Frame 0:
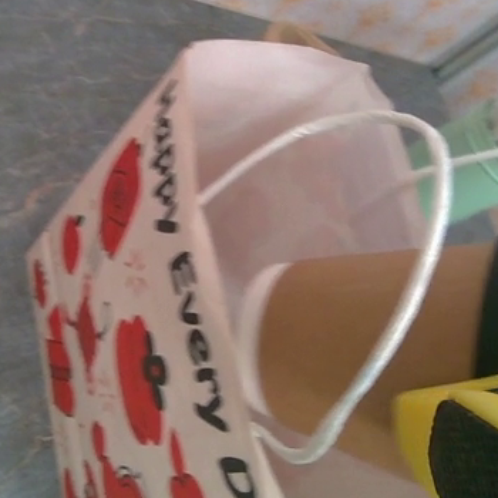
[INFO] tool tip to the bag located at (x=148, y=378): 147 mm
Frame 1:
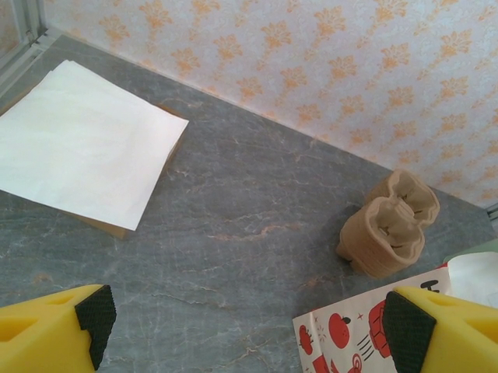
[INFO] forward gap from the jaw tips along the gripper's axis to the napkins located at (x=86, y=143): 320 mm
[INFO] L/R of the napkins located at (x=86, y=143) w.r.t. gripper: left
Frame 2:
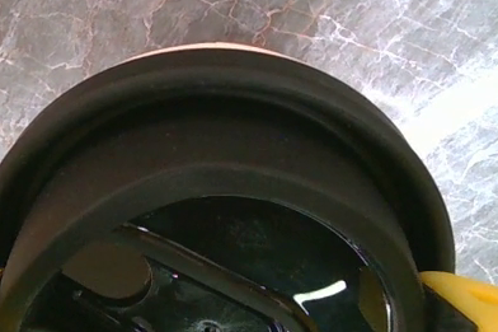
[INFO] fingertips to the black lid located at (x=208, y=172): 35 mm
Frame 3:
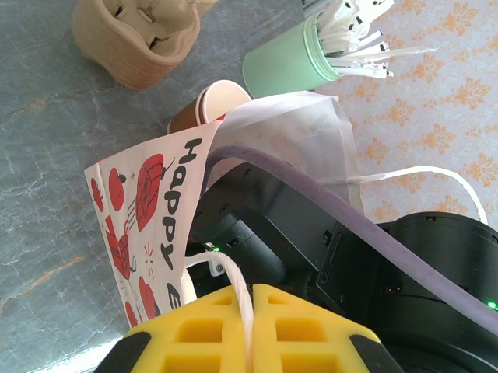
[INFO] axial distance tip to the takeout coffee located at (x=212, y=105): 293 mm
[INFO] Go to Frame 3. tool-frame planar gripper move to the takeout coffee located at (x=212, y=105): 44 mm left; 3 mm up
